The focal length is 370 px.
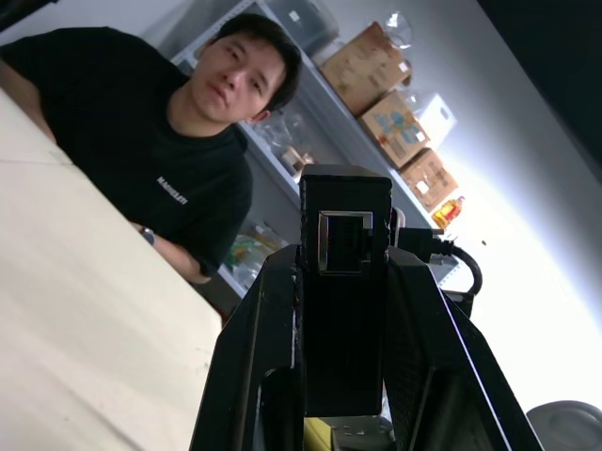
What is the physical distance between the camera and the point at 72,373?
0.878 feet

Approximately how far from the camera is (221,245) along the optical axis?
0.924 metres

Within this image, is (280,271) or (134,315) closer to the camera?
(280,271)

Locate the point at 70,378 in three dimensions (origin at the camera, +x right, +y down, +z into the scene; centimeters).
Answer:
(-16.6, 10.8, 26.2)

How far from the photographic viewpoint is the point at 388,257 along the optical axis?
8.7cm

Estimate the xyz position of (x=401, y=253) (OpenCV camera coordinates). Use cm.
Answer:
(2.5, 0.7, 9.4)

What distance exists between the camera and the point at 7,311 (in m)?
0.255

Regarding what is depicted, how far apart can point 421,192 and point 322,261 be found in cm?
165.2

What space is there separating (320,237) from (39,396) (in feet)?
0.799

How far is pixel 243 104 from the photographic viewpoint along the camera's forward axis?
798mm

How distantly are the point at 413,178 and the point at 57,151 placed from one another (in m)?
1.326

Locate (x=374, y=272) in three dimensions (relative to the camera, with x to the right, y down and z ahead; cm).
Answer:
(1.7, 1.0, 8.5)

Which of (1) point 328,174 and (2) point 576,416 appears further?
(2) point 576,416

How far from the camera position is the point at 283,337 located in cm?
6.3

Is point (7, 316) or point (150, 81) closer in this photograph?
point (7, 316)

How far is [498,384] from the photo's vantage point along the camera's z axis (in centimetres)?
5.9

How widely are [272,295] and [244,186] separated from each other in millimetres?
886

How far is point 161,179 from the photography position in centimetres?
84.0

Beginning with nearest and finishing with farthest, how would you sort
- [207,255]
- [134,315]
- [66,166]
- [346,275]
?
[346,275], [134,315], [66,166], [207,255]

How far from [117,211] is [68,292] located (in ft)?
1.504

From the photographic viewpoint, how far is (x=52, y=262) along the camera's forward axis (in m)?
0.350

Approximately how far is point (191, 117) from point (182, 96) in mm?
52

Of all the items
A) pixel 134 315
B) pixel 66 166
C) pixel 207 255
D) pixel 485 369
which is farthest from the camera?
pixel 207 255
